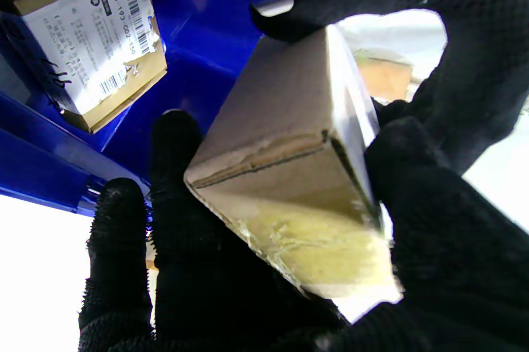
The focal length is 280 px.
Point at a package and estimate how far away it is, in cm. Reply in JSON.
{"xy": [276, 175], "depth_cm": 7.4}
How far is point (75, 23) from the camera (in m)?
0.185
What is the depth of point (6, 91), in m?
0.190
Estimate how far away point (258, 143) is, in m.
0.072
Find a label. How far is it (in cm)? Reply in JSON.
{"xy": [91, 30], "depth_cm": 19.7}
